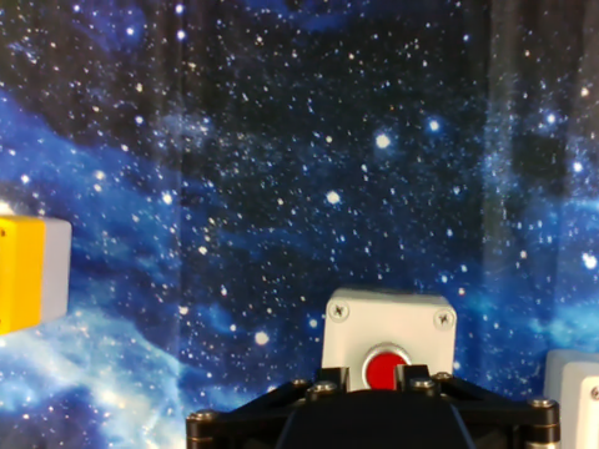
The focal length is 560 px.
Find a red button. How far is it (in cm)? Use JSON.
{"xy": [381, 378], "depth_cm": 31.0}
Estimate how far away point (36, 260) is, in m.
0.364
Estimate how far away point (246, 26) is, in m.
0.401
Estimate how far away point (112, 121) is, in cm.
40.3
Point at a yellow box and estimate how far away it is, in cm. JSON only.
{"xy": [20, 243], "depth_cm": 34.7}
